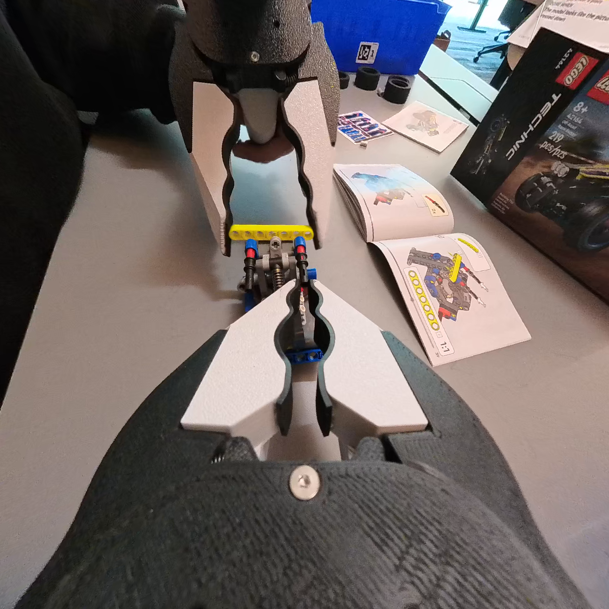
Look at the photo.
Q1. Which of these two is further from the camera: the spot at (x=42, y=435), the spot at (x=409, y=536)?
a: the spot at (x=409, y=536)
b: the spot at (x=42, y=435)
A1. b

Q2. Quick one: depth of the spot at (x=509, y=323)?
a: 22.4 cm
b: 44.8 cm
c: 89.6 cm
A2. a

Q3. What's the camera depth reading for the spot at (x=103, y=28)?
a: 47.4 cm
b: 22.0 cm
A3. b

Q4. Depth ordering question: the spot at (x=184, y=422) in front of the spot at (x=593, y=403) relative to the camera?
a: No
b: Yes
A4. b

